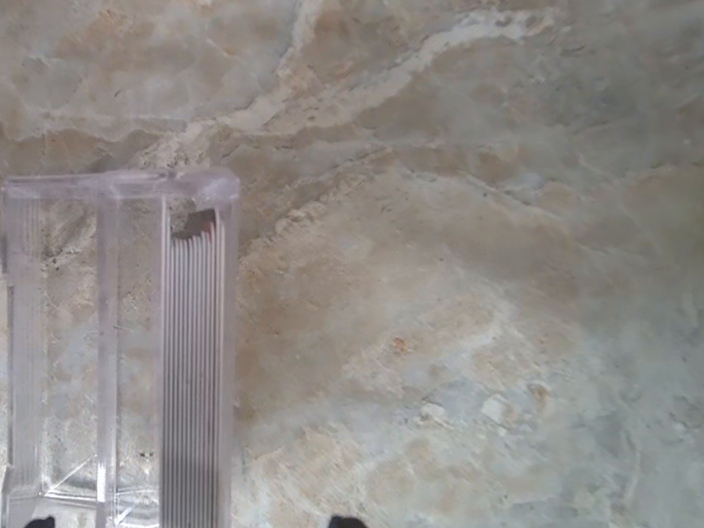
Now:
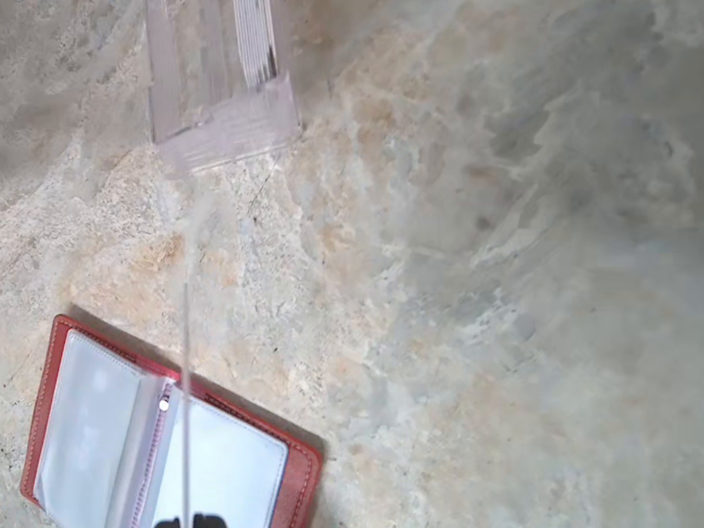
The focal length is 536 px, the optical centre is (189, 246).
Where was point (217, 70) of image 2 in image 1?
[94, 383]
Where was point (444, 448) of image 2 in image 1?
out of view
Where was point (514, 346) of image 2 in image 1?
out of view
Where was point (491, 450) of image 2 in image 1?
out of view
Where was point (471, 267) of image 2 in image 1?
out of view
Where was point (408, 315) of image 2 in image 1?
out of view
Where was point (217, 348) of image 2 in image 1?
out of view
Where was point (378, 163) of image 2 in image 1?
out of view
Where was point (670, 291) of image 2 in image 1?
out of view
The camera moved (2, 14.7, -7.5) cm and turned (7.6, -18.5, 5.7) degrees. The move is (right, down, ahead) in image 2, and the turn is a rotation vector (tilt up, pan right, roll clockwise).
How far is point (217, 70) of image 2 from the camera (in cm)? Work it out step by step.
In image 1: (94, 383)
Lens distortion: small, but non-square pixels can throw off triangulation
Estimated depth ≈ 25.5 cm
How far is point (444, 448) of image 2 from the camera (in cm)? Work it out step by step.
In image 1: out of view, so can't triangulate
Estimated depth ≈ 19.6 cm
